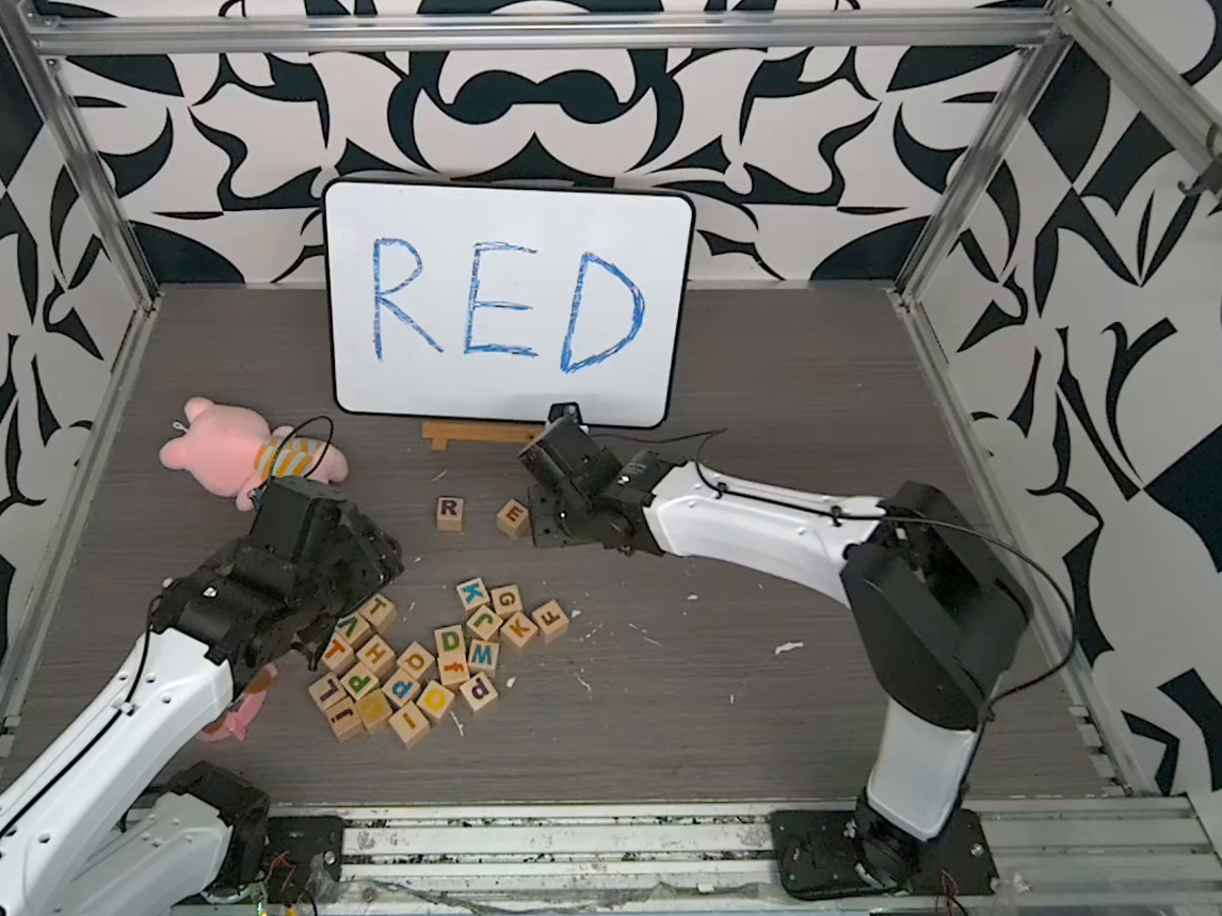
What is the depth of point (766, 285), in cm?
126.9
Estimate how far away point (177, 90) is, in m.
1.009
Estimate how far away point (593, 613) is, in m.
0.914
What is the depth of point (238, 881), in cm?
66.5
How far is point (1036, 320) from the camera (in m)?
0.994
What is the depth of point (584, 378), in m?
0.980
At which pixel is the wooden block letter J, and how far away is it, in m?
(483, 623), 0.876 m
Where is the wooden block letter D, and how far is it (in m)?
(451, 642), 0.861 m
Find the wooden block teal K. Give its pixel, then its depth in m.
(472, 592), 0.895 m
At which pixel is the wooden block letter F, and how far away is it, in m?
(550, 617), 0.878 m
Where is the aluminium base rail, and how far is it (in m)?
(720, 864), 0.765 m
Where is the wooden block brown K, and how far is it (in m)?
(519, 628), 0.868 m
